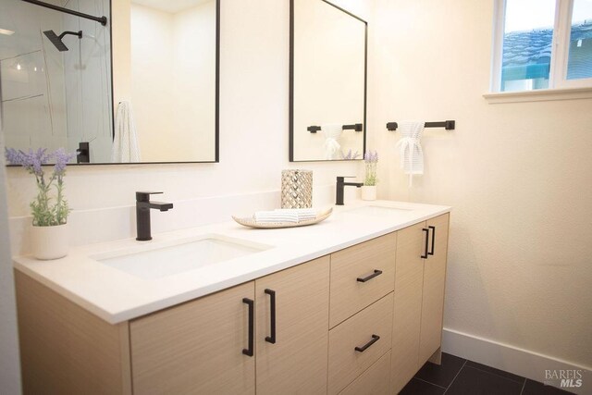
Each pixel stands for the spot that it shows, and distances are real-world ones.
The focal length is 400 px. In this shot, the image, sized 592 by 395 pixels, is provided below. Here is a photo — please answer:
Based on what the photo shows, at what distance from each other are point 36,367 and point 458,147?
2167 mm

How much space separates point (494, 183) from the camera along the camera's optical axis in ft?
7.22

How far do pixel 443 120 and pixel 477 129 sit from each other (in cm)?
20

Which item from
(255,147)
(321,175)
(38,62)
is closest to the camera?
(38,62)

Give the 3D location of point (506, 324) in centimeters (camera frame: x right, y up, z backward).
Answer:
(117, -70, -223)

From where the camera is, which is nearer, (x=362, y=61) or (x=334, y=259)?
(x=334, y=259)

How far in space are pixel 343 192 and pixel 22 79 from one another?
156 centimetres

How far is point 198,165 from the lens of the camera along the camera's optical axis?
1594 mm

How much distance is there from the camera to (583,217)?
6.47 ft

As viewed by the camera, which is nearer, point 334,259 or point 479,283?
point 334,259

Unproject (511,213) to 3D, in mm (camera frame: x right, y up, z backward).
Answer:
(1159, -85, -2166)

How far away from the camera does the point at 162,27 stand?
1421 millimetres

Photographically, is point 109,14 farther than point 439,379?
No

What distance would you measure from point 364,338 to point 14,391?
3.69 feet

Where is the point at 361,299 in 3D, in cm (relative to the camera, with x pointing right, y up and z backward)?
(24, -37, -145)

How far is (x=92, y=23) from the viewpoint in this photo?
4.07 ft

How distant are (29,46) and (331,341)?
124cm

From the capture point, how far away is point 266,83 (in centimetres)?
186

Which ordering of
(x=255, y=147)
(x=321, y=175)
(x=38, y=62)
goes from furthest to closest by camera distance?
(x=321, y=175), (x=255, y=147), (x=38, y=62)

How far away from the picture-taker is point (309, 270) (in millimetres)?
1182

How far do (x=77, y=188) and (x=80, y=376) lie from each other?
60 cm

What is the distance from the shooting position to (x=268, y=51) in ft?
6.10

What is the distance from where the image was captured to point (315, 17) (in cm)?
211
